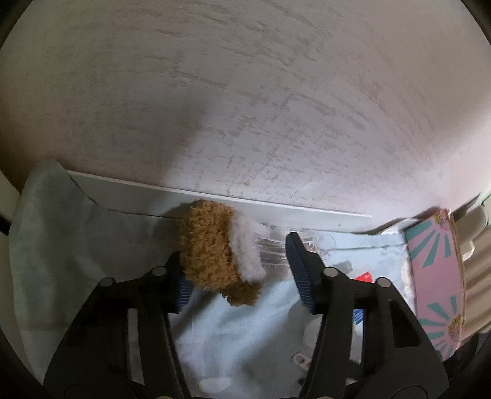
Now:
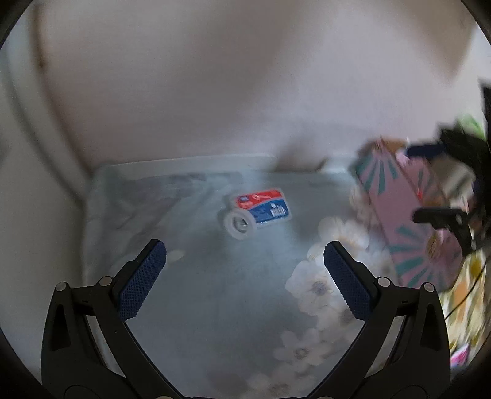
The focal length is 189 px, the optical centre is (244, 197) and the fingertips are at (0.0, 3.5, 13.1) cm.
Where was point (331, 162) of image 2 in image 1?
[396, 224]
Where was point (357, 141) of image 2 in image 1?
[426, 206]
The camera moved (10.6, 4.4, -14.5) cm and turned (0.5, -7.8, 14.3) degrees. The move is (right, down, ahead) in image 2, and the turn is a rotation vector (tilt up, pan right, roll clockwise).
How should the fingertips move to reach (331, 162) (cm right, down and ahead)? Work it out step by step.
Match in image 1: (396, 224)
Lens distortion: too large to triangulate
Depth ≈ 30.1 cm
Right of the camera ≈ 15.2 cm
Down from the camera ≈ -6.1 cm
From the fingertips = (right, down, depth) - fingertips = (15.2, -6.1, 30.1) - (0.0, 3.5, 13.1) = (15.2, -9.6, 17.0) cm
Between the fingers? no
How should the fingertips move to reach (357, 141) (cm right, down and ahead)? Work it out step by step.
Match in image 1: (426, 206)
Lens distortion: too large to triangulate
Depth ≈ 26.6 cm
Right of the camera ≈ 18.9 cm
Down from the camera ≈ -9.4 cm
From the fingertips = (right, down, depth) - fingertips = (18.9, -9.4, 26.6) - (0.0, 3.5, 13.1) = (18.9, -12.9, 13.5) cm
Between the fingers? no
